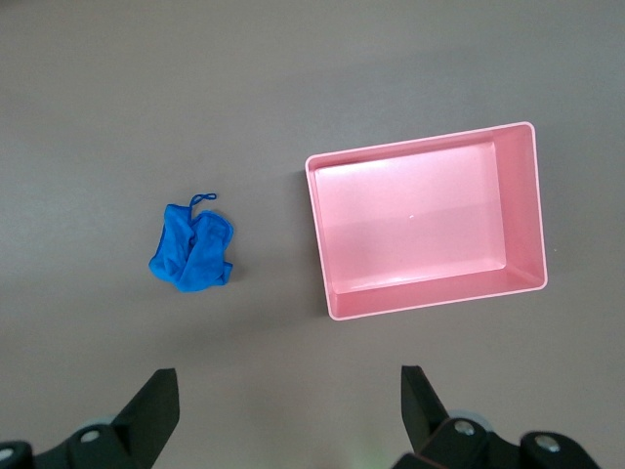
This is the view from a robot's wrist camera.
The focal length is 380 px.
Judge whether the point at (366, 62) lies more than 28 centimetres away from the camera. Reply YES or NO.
YES
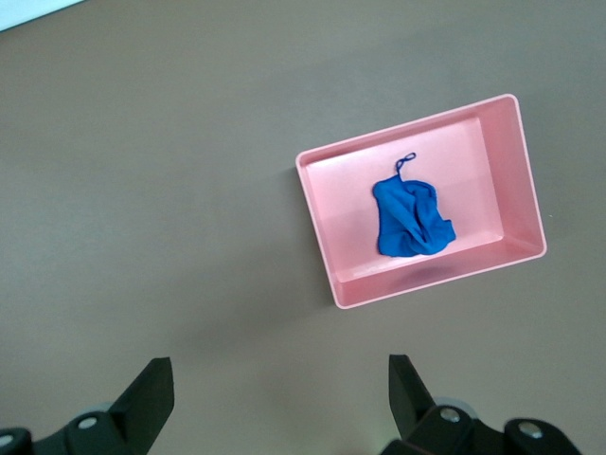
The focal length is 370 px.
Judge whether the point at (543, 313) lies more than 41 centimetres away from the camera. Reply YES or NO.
YES
